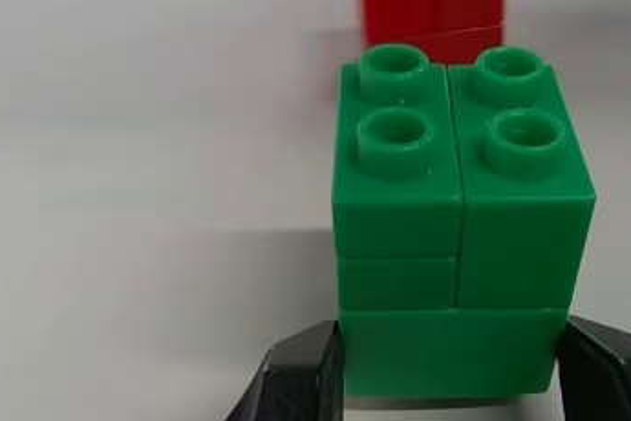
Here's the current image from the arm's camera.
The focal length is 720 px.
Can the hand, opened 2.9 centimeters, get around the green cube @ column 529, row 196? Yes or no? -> yes
